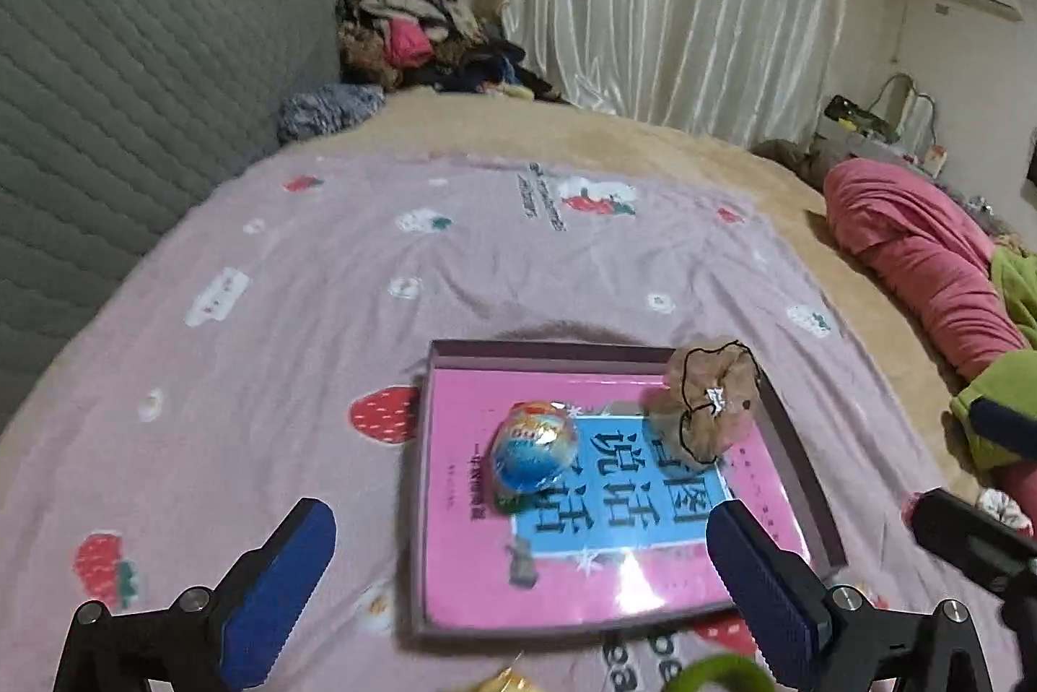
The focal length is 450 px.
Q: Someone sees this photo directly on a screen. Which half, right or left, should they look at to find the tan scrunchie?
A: right
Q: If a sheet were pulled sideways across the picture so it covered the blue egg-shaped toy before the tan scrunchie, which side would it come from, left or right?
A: left
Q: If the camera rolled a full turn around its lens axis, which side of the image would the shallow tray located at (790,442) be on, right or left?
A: right
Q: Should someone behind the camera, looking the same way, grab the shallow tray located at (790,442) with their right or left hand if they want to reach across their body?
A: left
